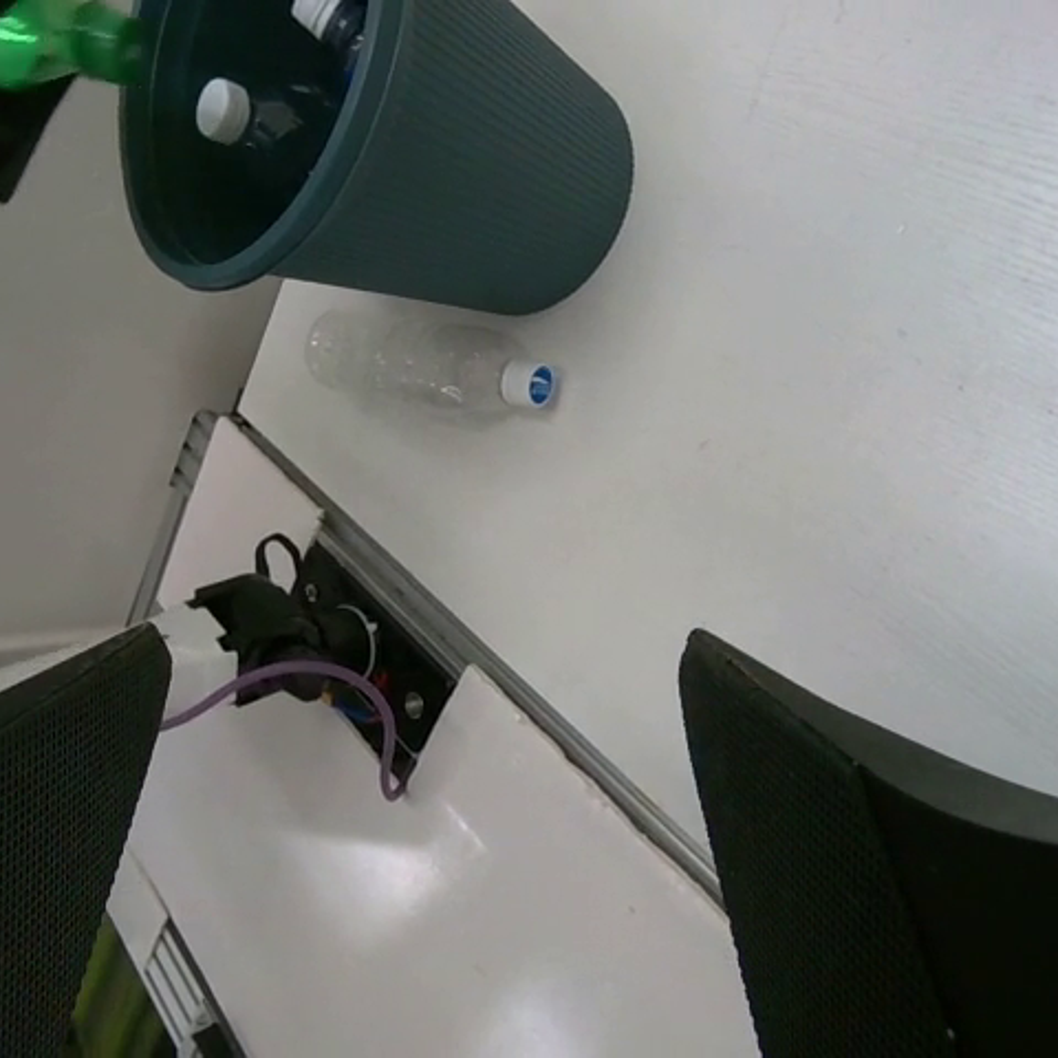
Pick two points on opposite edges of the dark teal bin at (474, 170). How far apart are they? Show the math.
Real size ≈ 30.4 cm
Opposite edges: (124, 157), (631, 157)
Size in the image = 631 - 124 = 507 px
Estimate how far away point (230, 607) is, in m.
0.612
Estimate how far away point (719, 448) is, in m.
0.510
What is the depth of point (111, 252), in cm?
73.3
